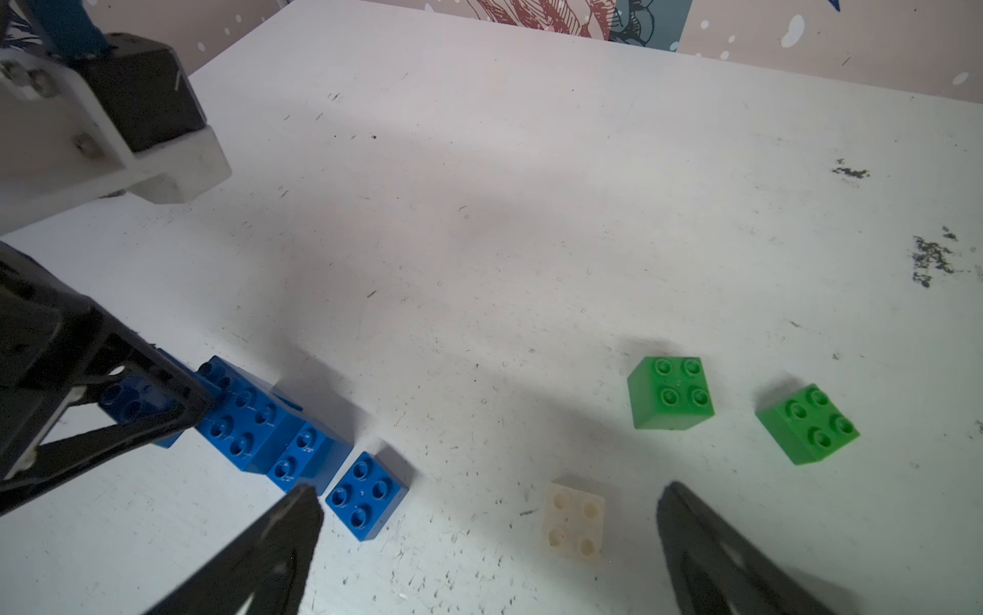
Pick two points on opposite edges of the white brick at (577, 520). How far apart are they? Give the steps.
Actual size ≈ 3.2 cm
Opposite edges: (542, 518), (604, 523)
Size in the image = √((604 - 542)² + (523 - 518)²) = 62 px
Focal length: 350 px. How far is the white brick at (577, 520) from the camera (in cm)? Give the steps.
Distance = focal length × actual size / size in the image = 350 × 3.2 / 62 = 18.1 cm
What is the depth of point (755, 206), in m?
0.301
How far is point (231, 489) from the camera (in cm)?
22.2
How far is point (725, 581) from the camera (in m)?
0.070
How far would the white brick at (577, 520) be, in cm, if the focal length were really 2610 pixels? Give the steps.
Distance = focal length × actual size / size in the image = 2610 × 3.2 / 62 = 134.7 cm
